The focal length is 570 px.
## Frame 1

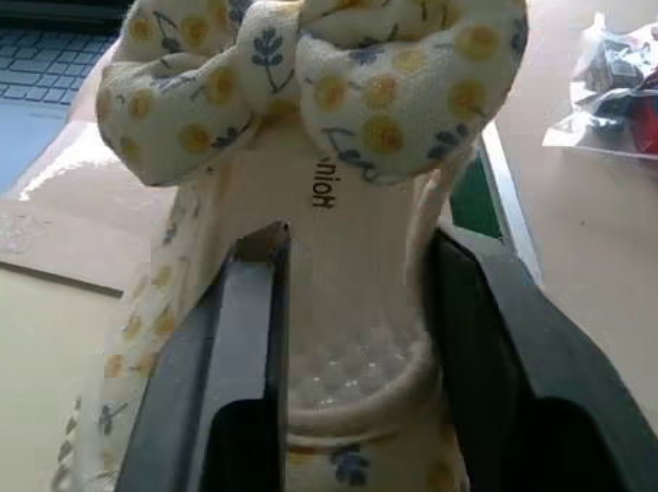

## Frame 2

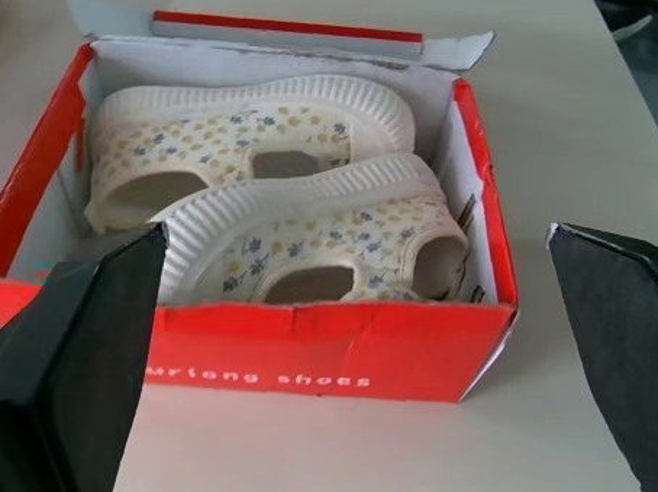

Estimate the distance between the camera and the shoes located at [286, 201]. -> Approx. 235 mm.
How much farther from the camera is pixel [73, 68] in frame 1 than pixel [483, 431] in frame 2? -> 167 mm.
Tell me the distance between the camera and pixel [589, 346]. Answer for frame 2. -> Approx. 92 mm.
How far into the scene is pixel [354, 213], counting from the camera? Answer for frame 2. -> Approx. 241 mm.
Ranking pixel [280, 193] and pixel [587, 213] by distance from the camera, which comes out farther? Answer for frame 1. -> Pixel [587, 213].
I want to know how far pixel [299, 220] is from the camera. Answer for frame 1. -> Approx. 102 mm.
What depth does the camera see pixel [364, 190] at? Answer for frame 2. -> Approx. 250 mm.
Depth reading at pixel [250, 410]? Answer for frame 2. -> Approx. 244 mm.
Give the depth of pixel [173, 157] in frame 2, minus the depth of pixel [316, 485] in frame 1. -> 177 mm.
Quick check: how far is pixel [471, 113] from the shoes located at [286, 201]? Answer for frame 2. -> Approx. 103 mm.
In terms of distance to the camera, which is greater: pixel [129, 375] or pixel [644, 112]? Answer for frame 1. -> Pixel [644, 112].
